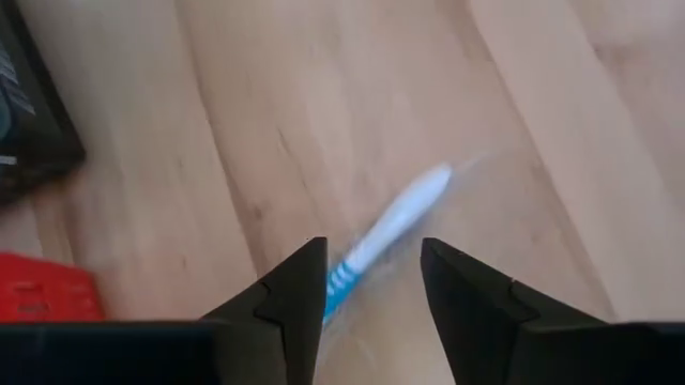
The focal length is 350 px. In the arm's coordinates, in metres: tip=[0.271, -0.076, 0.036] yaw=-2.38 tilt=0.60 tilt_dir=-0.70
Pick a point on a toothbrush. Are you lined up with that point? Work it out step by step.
Toothbrush: at (420, 196)
Going straight down, the gripper lands at: (376, 262)
Gap right in the image ≈ 0.019 m
Gap up in the image ≈ 0.029 m
Image right, in the arm's axes = (cos(yaw), sin(yaw)) = (cos(-2.38), sin(-2.38)) = (-0.724, -0.690)
Image up, in the arm's axes = (-sin(yaw), cos(yaw)) = (0.690, -0.724)
Move = gap right × image right + gap up × image up = 0.019 × (-0.724, -0.690) + 0.029 × (0.690, -0.724) = (0.006, -0.034) m
Target = tip + move = (0.271, -0.076) + (0.006, -0.034) = (0.277, -0.110) m
Distance to move = √(0.006² + (-0.034)²) = 0.035 m
Lined up (within 0.02 m)? 0.035 ≥ 0.02, so no
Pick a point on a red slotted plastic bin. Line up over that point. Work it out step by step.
Red slotted plastic bin: at (48, 292)
Going straight down, the gripper lands at: (376, 262)
Gap right in the image ≈ -0.121 m
Gap up in the image ≈ -0.011 m
Image right, in the arm's axes = (cos(yaw), sin(yaw)) = (cos(-2.38), sin(-2.38)) = (-0.724, -0.690)
Image up, in the arm's axes = (-sin(yaw), cos(yaw)) = (0.690, -0.724)
Move = gap right × image right + gap up × image up = -0.121 × (-0.724, -0.690) + (-0.011) × (0.690, -0.724) = (0.080, 0.091) m
Target = tip + move = (0.271, -0.076) + (0.080, 0.091) = (0.351, 0.015) m
Distance to move = √(0.080² + 0.091²) = 0.121 m
Lined up already (within 0.02 m)? 0.121 ≥ 0.02, so no
